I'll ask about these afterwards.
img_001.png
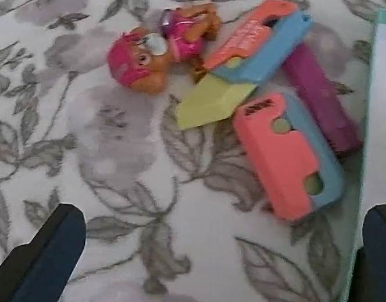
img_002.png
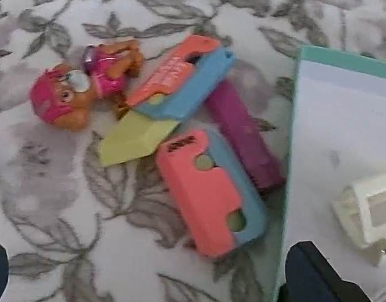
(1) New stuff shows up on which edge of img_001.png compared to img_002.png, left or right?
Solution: Left
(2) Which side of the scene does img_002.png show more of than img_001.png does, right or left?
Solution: Right
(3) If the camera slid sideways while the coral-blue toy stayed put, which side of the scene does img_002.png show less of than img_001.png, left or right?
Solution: Left
